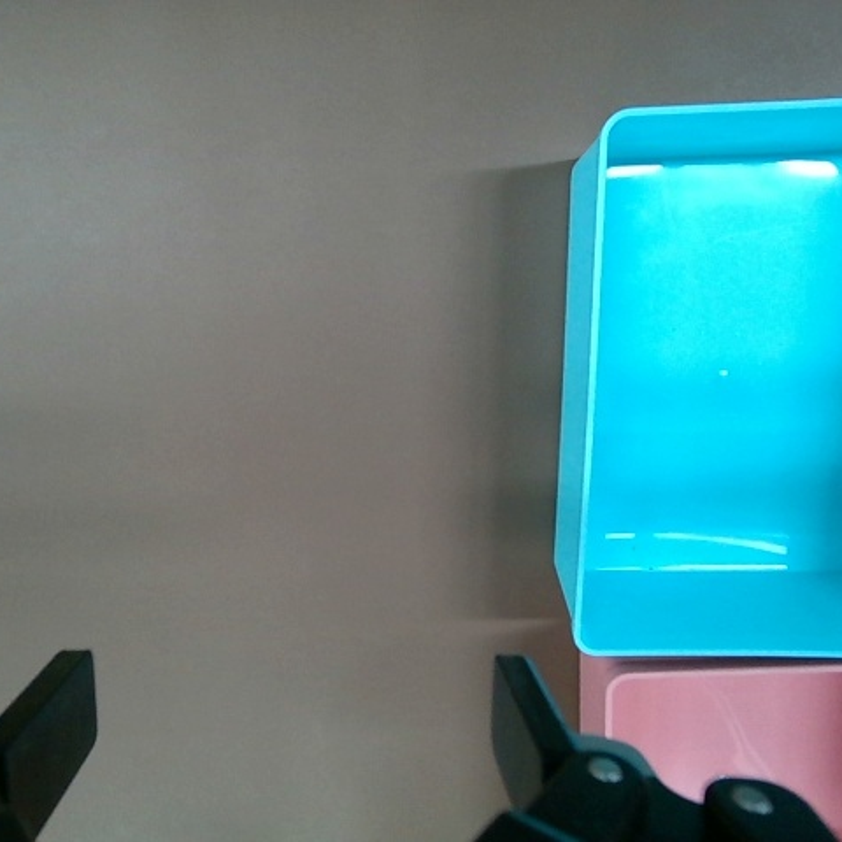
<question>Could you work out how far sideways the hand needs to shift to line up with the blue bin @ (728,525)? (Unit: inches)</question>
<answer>right: 11.7 inches</answer>
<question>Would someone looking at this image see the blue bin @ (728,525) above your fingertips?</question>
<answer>yes</answer>
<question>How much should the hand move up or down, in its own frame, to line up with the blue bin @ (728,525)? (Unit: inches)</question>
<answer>down: 2.1 inches</answer>
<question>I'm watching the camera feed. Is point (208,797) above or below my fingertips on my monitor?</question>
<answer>below</answer>
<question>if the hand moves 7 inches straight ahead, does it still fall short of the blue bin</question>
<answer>yes</answer>
